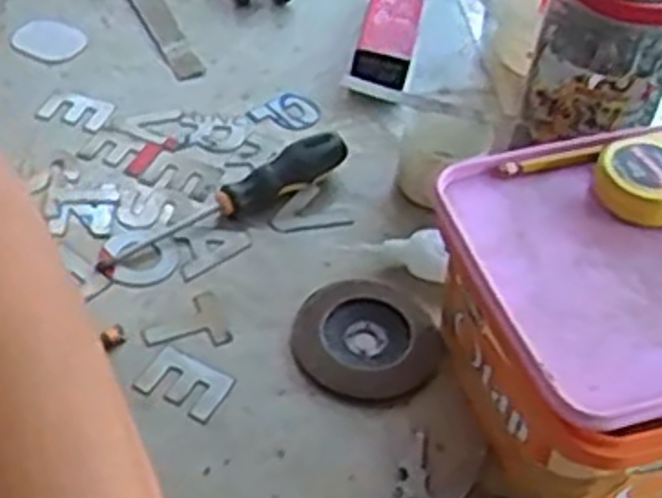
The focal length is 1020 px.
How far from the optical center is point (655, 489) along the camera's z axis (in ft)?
1.86

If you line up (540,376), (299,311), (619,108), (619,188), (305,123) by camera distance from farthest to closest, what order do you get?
(305,123)
(619,108)
(299,311)
(619,188)
(540,376)

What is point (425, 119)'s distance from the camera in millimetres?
791

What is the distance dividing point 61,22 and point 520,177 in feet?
1.57

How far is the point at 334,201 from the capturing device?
2.566 feet

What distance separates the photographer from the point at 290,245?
2.394 ft

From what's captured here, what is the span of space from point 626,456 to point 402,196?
0.33 metres

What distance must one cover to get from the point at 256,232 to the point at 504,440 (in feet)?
0.77

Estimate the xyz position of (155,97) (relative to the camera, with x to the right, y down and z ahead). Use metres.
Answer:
(-0.143, -0.124, 0.832)

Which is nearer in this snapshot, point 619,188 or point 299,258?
point 619,188

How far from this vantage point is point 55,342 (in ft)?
0.78

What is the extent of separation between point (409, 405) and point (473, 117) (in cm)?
24.7

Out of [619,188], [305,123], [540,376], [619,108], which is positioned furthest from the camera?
[305,123]

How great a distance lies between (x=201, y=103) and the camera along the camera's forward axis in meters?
0.83

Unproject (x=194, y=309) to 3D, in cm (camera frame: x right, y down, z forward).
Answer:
(-9.2, 4.0, 68.3)

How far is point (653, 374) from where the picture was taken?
0.52 metres

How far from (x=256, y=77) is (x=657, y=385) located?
1.490ft

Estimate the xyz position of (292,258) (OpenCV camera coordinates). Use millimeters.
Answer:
(-27, 6, 718)

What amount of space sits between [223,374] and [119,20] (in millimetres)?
394

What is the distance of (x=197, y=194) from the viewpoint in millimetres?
754

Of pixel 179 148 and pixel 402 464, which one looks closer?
pixel 402 464

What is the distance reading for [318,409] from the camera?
0.64m

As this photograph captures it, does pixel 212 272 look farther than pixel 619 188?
Yes
